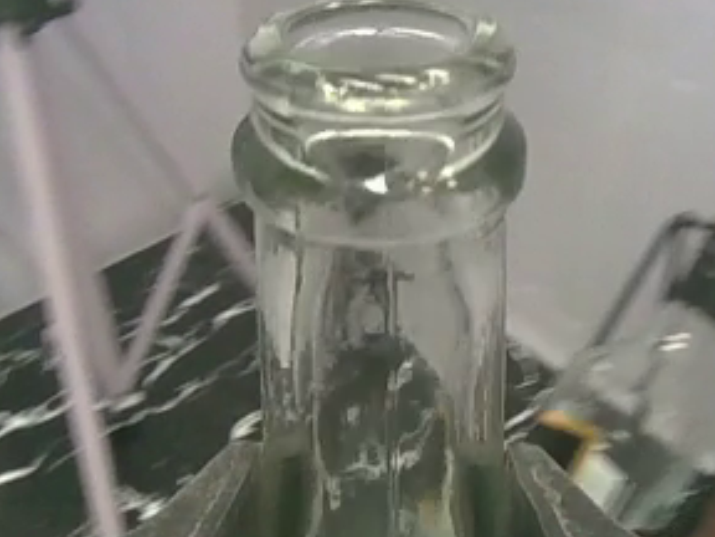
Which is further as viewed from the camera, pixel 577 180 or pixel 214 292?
pixel 214 292

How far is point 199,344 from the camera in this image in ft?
2.373

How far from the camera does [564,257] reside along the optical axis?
0.658 meters

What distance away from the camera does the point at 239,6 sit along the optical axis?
0.841 meters

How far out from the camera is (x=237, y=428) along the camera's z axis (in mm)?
656

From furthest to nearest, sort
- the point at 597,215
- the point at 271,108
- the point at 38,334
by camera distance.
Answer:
1. the point at 38,334
2. the point at 597,215
3. the point at 271,108

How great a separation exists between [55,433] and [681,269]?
1.379 ft

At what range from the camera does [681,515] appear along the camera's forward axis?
16.73 inches

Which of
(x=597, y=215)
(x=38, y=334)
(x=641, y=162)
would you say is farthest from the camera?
(x=38, y=334)

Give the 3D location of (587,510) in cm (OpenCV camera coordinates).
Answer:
(2.6, 2.8, 11.0)

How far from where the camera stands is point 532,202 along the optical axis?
0.662 m

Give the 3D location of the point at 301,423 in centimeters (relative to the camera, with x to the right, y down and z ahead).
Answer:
(-0.7, 2.0, 12.2)

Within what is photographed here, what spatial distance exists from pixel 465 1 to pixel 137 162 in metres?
0.336

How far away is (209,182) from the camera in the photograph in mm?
900

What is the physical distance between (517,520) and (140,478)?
1.776 ft

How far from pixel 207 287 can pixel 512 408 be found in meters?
0.265

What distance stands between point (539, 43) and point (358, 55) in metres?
0.517

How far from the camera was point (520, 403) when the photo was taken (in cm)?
66.6

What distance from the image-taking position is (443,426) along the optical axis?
0.121m

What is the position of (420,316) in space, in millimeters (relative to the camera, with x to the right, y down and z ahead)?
(8, 6, 116)

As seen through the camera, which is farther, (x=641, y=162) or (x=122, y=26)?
(x=122, y=26)

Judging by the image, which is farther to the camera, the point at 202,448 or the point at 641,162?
the point at 202,448
